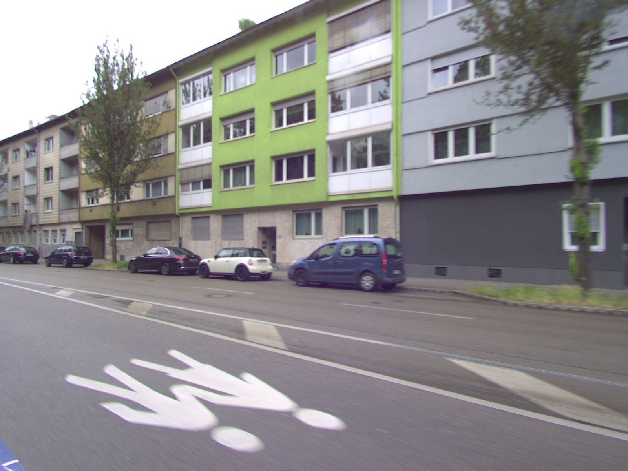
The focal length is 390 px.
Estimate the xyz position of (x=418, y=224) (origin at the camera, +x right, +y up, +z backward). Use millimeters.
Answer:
(4377, 440, -16774)

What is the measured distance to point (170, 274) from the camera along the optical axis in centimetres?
1903

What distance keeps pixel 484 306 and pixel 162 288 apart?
32.8 ft

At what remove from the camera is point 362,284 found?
13.0m

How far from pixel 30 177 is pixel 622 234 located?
49.6m

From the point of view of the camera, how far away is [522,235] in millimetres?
14641

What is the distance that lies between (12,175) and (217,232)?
33.9 metres

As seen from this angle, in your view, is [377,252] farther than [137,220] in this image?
No

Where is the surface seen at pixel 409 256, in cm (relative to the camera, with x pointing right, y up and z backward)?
(407, -87, -1713)

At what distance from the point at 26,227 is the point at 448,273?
42686mm

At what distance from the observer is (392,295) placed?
12468mm

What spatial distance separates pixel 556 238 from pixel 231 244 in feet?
52.7

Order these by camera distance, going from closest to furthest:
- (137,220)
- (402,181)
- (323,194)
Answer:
(402,181)
(323,194)
(137,220)

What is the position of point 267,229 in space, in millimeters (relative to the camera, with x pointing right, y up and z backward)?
(-2666, 307, -22046)

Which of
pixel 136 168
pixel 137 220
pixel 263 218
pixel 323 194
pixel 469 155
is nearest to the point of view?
pixel 469 155

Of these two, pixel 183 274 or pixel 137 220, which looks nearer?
pixel 183 274

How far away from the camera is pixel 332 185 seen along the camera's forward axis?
747 inches

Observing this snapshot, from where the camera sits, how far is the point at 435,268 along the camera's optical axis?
16346mm

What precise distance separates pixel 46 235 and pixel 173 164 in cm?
2168

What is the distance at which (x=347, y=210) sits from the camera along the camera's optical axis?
1888cm

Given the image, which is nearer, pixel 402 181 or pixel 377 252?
pixel 377 252

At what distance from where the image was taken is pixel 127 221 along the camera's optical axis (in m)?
29.7

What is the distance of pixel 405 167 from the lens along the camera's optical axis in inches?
667
